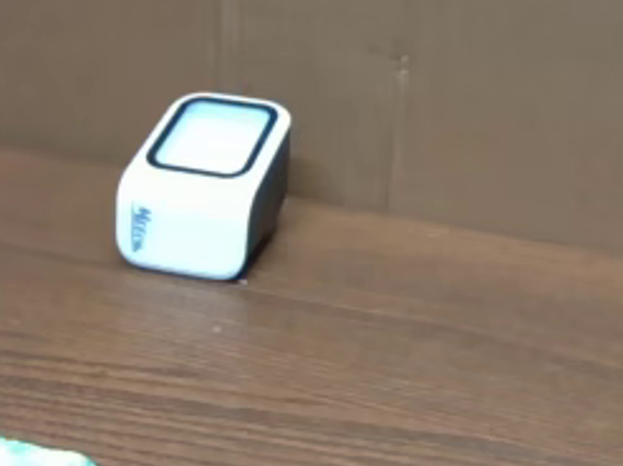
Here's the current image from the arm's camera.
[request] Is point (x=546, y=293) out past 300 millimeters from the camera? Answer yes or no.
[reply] yes
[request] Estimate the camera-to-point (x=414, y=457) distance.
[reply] Approximately 384 millimeters.
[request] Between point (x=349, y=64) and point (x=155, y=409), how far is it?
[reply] Around 315 millimeters.
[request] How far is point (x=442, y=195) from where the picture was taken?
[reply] I'd estimate 631 millimeters.
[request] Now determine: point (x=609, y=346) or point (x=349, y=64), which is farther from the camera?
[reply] Looks like point (x=349, y=64).
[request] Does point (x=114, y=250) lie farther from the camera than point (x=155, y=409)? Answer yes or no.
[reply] yes
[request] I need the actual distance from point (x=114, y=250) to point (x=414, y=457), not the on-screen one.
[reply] Estimated: 280 millimeters.
